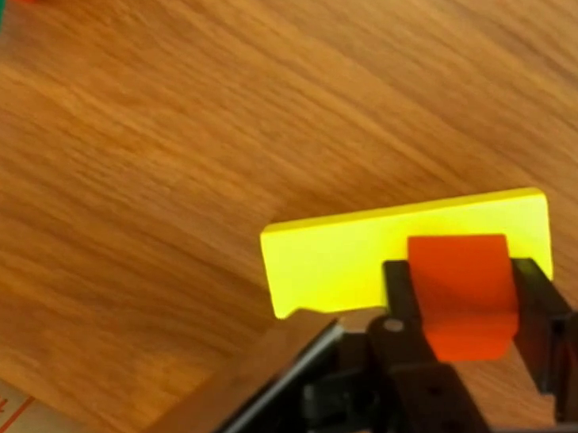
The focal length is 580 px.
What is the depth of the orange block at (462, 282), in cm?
16.6
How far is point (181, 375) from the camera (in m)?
0.220
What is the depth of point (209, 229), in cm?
20.4
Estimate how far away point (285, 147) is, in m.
0.196
